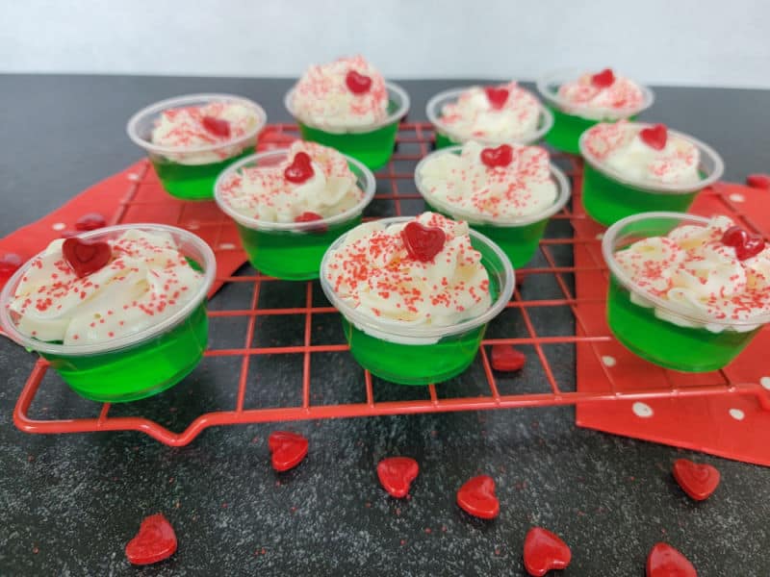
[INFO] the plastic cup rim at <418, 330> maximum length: 58 mm
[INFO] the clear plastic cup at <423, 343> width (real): 57 mm
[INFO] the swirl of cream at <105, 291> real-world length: 63 mm
